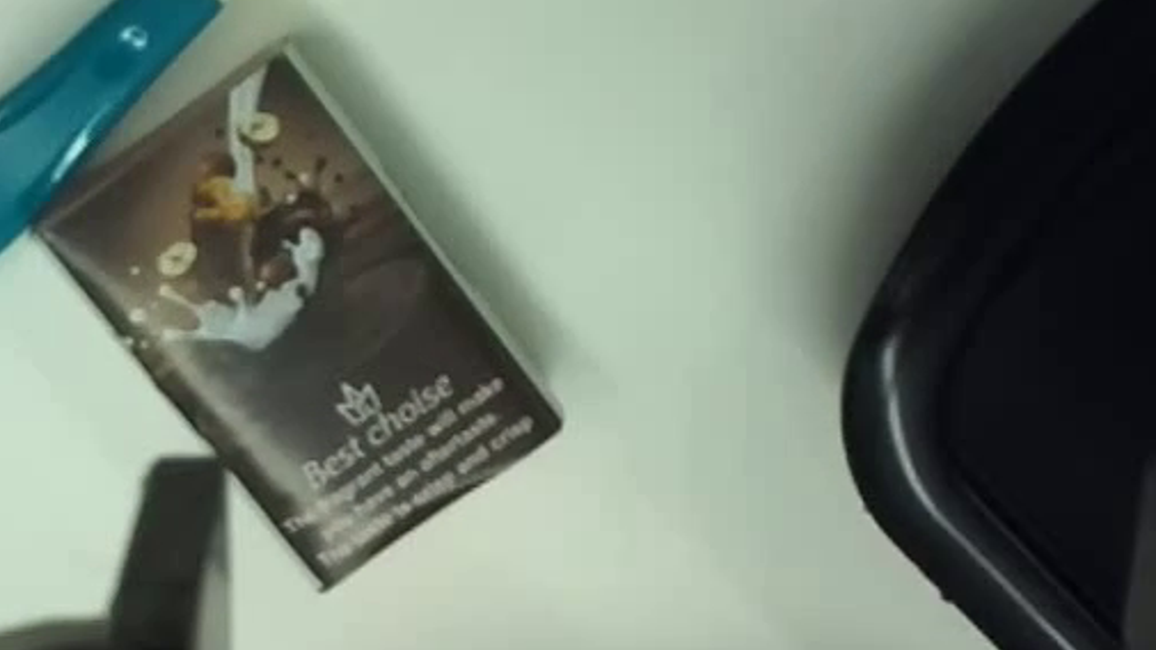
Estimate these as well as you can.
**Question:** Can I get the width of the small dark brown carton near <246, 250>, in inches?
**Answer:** I'd put it at 1.8 inches.

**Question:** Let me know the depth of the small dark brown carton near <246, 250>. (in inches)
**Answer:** 9.9 inches or so.

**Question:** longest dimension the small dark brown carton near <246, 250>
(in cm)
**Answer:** Best guess, 7.4 centimetres.

